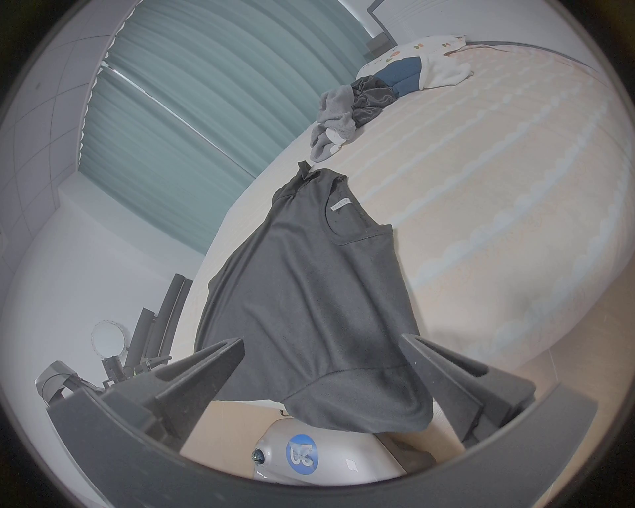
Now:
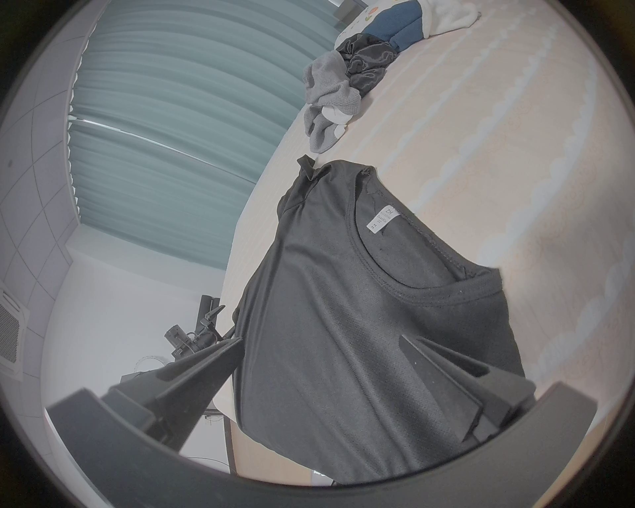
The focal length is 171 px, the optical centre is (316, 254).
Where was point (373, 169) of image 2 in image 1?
[346, 177]
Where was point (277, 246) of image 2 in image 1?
[266, 223]
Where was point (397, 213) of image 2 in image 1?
[349, 202]
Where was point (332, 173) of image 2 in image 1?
[320, 177]
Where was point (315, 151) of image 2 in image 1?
[313, 160]
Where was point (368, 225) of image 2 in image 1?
[331, 207]
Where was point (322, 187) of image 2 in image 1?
[311, 185]
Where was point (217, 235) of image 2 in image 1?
[206, 218]
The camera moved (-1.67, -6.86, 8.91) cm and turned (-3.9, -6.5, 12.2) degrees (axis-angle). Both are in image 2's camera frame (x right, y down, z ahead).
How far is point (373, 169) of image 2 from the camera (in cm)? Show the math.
Same point in image 1: (346, 177)
Lens distortion: too large to triangulate
Depth by eye ≈ 19.7 cm
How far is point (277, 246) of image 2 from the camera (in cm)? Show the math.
Same point in image 1: (266, 223)
Lens distortion: small
Without the rotation = (266, 223) rotated by (3.9, 6.5, -12.2) degrees = (279, 221)
Disparity in y = 221 − 246 = -25 px
Pixels from centre = 221 − 254 = -33 px
Depth = (focal length × move down − pixels from centre × move ahead) ÷ disparity = (171 × (-6.86) − (-33) × 8.91) ÷ (-25) = (-1173.06 − (-294.03)) ÷ (-25) = -879.03 ÷ (-25) = 35.2 cm
